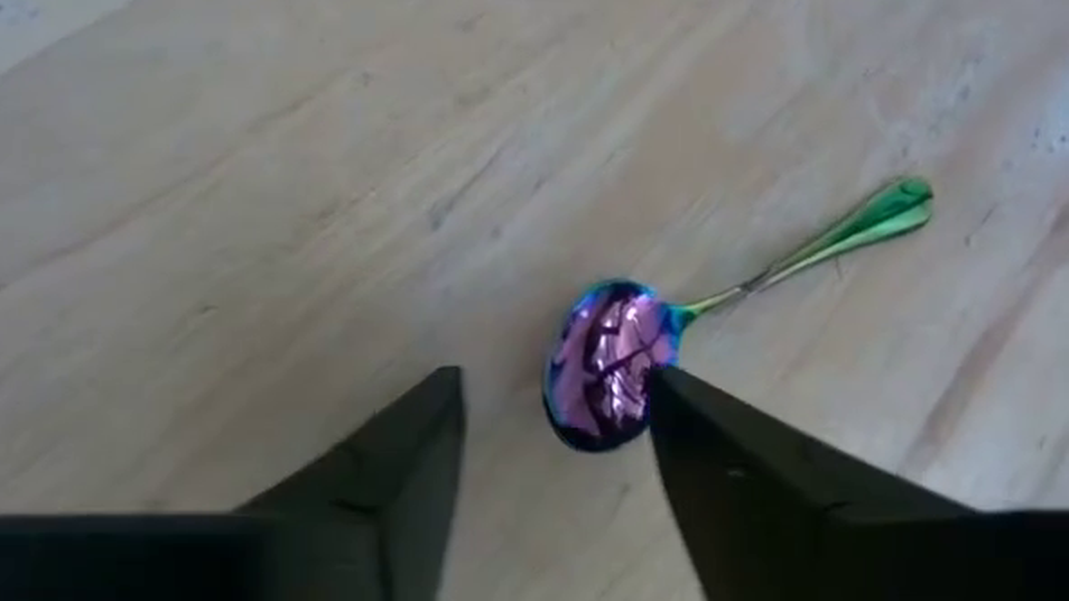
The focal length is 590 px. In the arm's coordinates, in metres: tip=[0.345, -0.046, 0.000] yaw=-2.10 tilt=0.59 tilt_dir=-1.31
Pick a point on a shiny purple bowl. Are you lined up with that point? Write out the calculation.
Shiny purple bowl: at (602, 365)
Going straight down, the gripper lands at: (550, 384)
Gap right in the image ≈ 0.003 m
Gap up in the image ≈ 0.004 m
Image right, in the arm's axes = (cos(yaw), sin(yaw)) = (cos(-2.10), sin(-2.10)) = (-0.505, -0.863)
Image up, in the arm's axes = (-sin(yaw), cos(yaw)) = (0.863, -0.505)
Move = gap right · image right + gap up · image up = 0.003 · (-0.505, -0.863) + 0.004 · (0.863, -0.505) = (0.002, -0.005) m
Goal = tip + move = (0.345, -0.046) + (0.002, -0.005) = (0.347, -0.051) m
Length of the move = √(0.002² + (-0.005)²) = 0.005 m
Lined up (within 0.02 m)? 0.005 < 0.02, so yes
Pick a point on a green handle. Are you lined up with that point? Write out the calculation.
Green handle: at (835, 246)
Going straight down, the gripper lands at: (550, 384)
Gap right in the image ≈ 0.082 m
Gap up in the image ≈ 0.030 m
Image right, in the arm's axes = (cos(yaw), sin(yaw)) = (cos(-2.10), sin(-2.10)) = (-0.505, -0.863)
Image up, in the arm's axes = (-sin(yaw), cos(yaw)) = (0.863, -0.505)
Move = gap right · image right + gap up · image up = 0.082 · (-0.505, -0.863) + 0.030 · (0.863, -0.505) = (-0.016, -0.086) m
Goal = tip + move = (0.345, -0.046) + (-0.016, -0.086) = (0.329, -0.132) m
Length of the move = √((-0.016)² + (-0.086)²) = 0.087 m
Lined up (within 0.02 m)? 0.087 ≥ 0.02, so no
